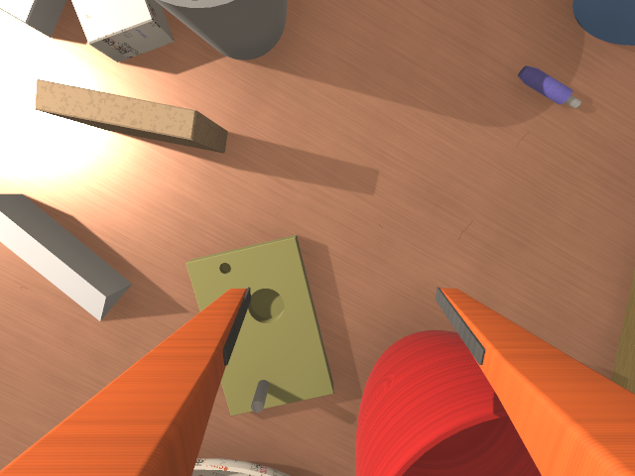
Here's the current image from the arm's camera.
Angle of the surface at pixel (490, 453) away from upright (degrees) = 18°
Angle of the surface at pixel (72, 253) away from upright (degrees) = 0°
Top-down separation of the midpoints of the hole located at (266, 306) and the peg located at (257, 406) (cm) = 6.1 centimetres
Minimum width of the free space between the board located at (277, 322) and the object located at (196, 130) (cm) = 6.8 centimetres
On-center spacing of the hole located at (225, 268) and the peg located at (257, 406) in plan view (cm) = 9.2 centimetres
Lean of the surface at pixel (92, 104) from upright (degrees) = 90°
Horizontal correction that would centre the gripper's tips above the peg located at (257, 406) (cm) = 11.7 centimetres
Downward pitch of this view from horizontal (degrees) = 82°
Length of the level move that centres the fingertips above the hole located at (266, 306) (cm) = 6.5 centimetres
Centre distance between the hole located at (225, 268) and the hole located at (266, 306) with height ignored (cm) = 3.9 centimetres
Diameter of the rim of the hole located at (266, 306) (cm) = 2.6 centimetres
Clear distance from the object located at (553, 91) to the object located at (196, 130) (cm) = 20.2 centimetres
